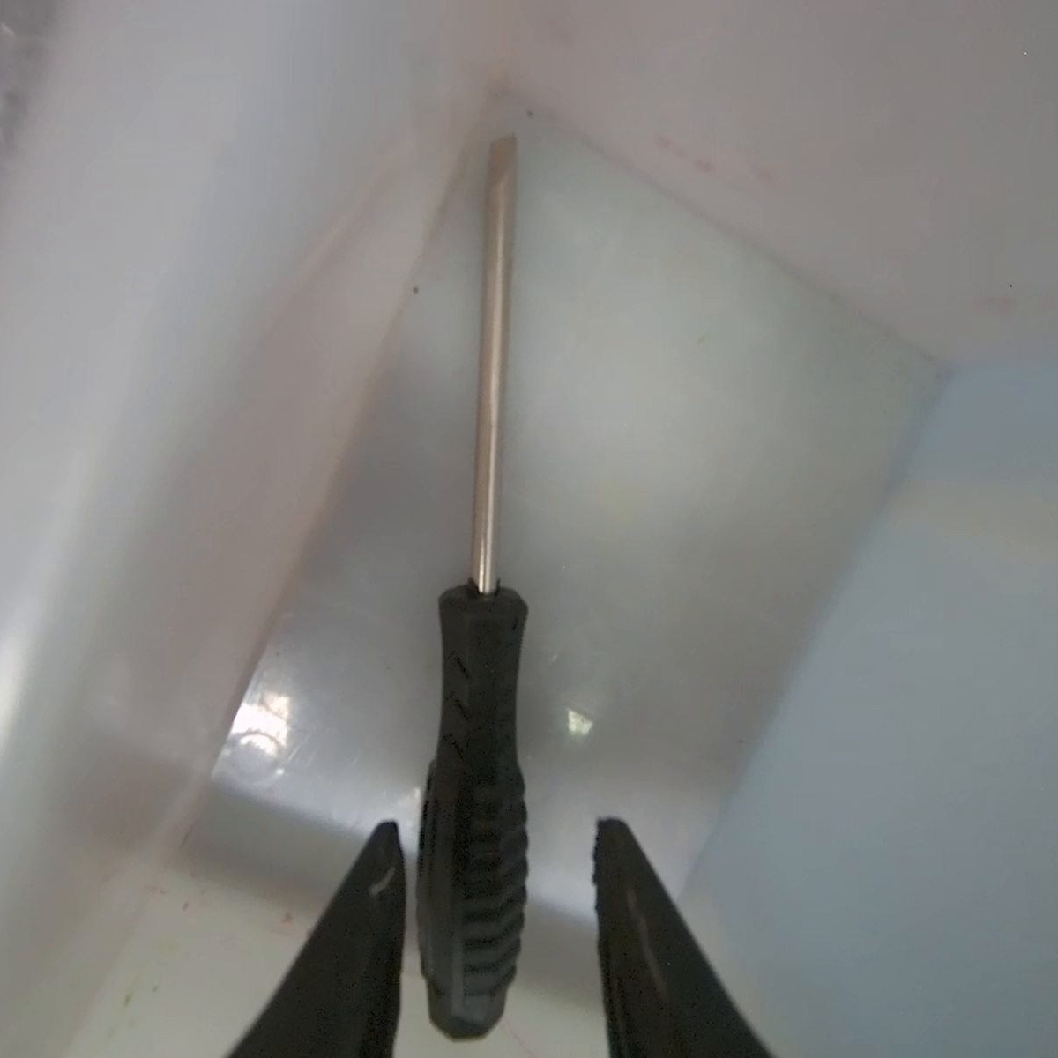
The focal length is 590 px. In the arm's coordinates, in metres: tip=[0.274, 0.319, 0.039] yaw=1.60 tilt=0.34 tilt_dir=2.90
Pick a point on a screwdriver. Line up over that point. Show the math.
Screwdriver: pixel (479, 778)
Where the gripper would land: (497, 836)
Error right in the image ≈ -0.003 m
Error up in the image ≈ 0.008 m
Image right, in the arm's axes = (cos(yaw), sin(yaw)) = (cos(1.60), sin(1.60)) = (-0.029, 1.000)
Image up, in the arm's axes = (-sin(yaw), cos(yaw)) = (-1.000, -0.029)
Move = error right × image right + error up × image up = -0.003 × (-0.029, 1.000) + 0.008 × (-1.000, -0.029) = (-0.008, -0.003) m
Goal = tip + move = (0.274, 0.319) + (-0.008, -0.003) = (0.266, 0.316) m
Length of the move = √((-0.008)² + (-0.003)²) = 0.009 m
Lined up before moving (within 0.02 m)? 0.009 < 0.02, so yes
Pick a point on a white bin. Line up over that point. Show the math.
White bin: pixel (1047, 642)
Where the gripper would land: (497, 836)
Error right in the image ≈ 0.077 m
Error up in the image ≈ 0.035 m
Image right, in the arm's axes = (cos(yaw), sin(yaw)) = (cos(1.60), sin(1.60)) = (-0.029, 1.000)
Image up, in the arm's axes = (-sin(yaw), cos(yaw)) = (-1.000, -0.029)
Move = error right × image right + error up × image up = 0.077 × (-0.029, 1.000) + 0.035 × (-1.000, -0.029) = (-0.037, 0.076) m
Goal = tip + move = (0.274, 0.319) + (-0.037, 0.076) = (0.237, 0.395) m
Length of the move = √((-0.037)² + 0.076²) = 0.085 m
Lined up before moving (within 0.02 m)? 0.085 ≥ 0.02, so no
